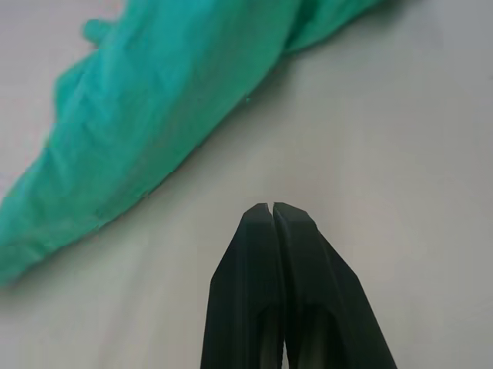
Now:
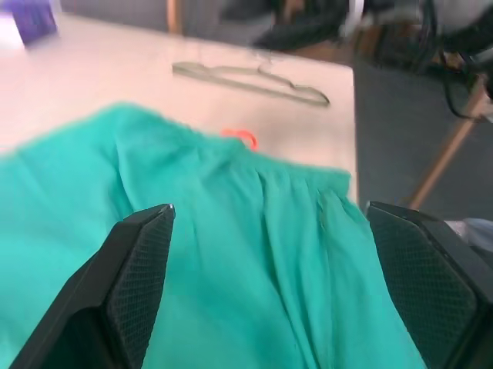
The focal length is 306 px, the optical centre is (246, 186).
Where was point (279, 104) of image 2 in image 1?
out of view
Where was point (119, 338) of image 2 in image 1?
on the gripper
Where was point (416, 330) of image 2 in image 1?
on the gripper
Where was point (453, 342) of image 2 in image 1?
on the gripper
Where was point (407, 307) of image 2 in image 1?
on the gripper
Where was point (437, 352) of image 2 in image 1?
on the gripper
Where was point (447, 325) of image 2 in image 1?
on the gripper
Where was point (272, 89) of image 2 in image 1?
out of view
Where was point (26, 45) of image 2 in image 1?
out of view
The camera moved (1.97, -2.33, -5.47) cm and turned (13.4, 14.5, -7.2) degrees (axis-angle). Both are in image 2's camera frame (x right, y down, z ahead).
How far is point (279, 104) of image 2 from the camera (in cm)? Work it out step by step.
In image 1: out of view, so can't triangulate
Depth ~ 48.1 cm
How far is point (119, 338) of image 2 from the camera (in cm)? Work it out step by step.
In image 1: it moves with the camera, so can't triangulate
Depth ~ 6.2 cm
